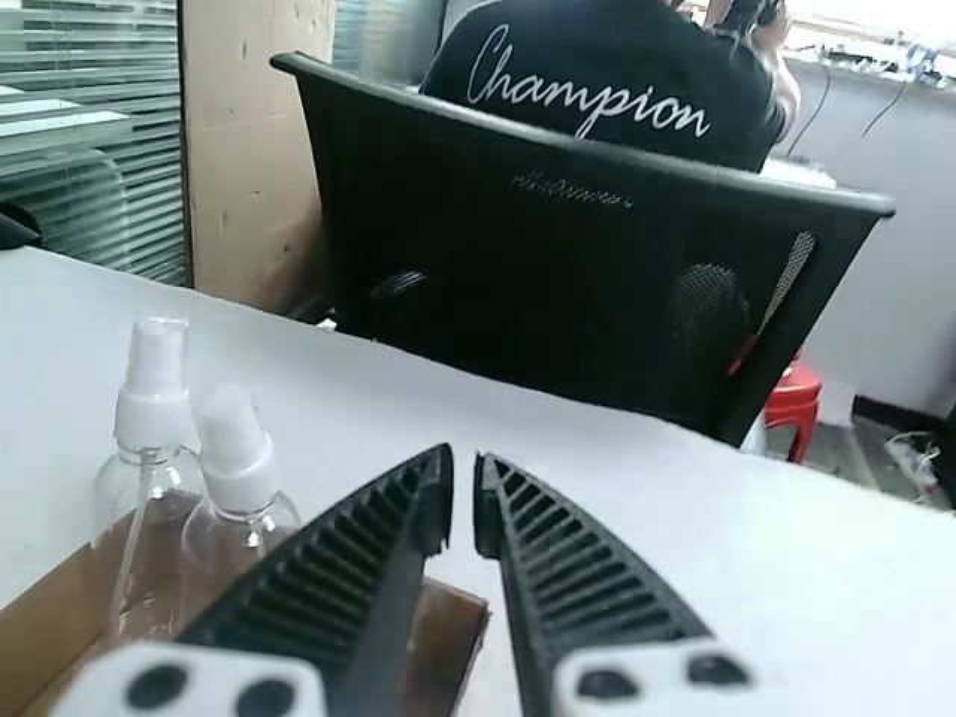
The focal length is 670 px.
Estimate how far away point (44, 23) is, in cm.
79.8
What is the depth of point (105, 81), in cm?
90.6
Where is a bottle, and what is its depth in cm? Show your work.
Pixel: (241, 523)
Edge pixels: (200, 503), (297, 517)
Span in pixels = √((297 − 200)² + (517 − 503)²) = 98 px
Real span ≈ 3.2 cm
Depth = focal length × real span / span in pixels = 670 × 3.2 / 98 = 21.9 cm
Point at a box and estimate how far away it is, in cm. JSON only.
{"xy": [51, 628], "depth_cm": 25.8}
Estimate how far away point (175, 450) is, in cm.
23.2
